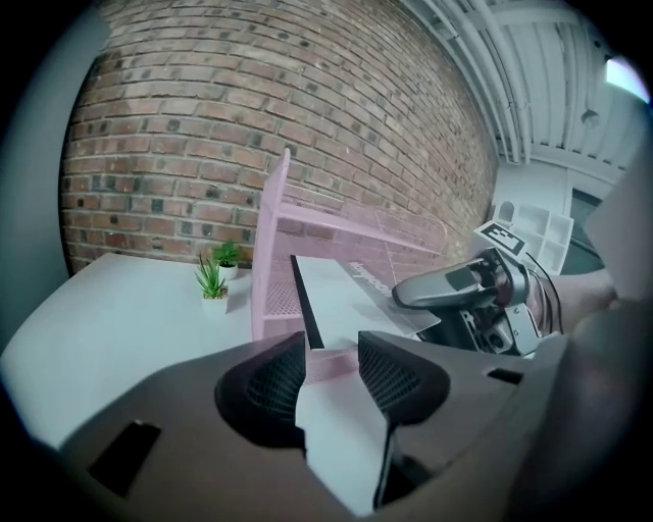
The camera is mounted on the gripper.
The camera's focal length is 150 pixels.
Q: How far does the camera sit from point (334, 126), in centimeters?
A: 42.2 centimeters
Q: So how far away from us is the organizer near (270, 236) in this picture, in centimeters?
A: 10.0 centimeters
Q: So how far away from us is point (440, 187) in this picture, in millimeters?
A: 783 millimeters
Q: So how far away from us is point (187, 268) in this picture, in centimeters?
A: 35.9 centimeters
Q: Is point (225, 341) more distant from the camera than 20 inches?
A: nope
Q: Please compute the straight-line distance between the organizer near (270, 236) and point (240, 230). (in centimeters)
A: 41.5 centimeters
